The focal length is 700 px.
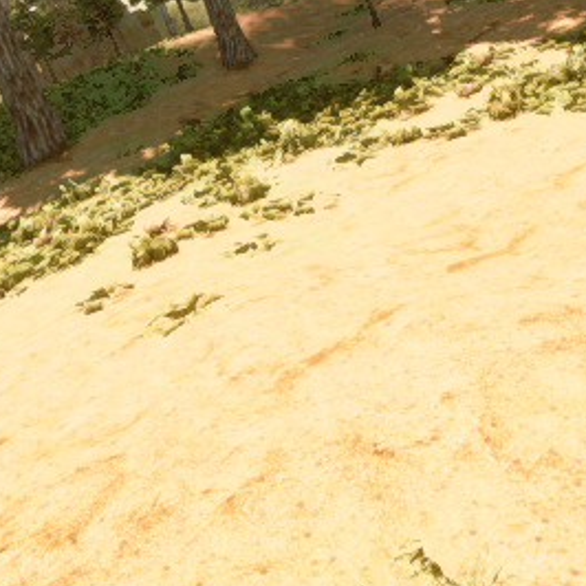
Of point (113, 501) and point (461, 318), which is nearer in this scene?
point (113, 501)

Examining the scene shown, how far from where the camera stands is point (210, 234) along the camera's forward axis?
30.3 feet

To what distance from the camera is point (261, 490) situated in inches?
160

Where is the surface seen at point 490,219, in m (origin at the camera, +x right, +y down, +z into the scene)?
(1.94, -0.81, 7.33)

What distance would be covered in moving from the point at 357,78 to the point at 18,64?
7.89 m

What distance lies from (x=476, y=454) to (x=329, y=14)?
58.2ft

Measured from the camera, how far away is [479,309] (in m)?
5.15

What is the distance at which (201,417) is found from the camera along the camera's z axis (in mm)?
4881

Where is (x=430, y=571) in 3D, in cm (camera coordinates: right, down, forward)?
(55, 110, 338)

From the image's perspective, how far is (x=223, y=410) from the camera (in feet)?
16.0

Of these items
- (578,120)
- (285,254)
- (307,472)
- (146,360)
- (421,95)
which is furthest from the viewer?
(421,95)

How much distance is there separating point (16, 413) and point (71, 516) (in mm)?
1966

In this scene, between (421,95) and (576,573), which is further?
(421,95)

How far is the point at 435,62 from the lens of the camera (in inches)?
539

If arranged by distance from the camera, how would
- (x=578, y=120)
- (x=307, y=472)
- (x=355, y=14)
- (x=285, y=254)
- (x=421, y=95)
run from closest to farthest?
(x=307, y=472), (x=285, y=254), (x=578, y=120), (x=421, y=95), (x=355, y=14)

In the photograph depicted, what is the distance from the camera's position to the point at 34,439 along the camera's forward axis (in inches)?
212

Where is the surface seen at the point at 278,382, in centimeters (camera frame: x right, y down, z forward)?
(-12, 53, 496)

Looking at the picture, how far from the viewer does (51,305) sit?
28.9 feet

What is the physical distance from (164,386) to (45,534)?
1425mm

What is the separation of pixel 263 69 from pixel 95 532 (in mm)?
14226

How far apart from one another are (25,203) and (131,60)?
8043mm

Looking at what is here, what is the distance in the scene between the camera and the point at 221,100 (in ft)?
51.4
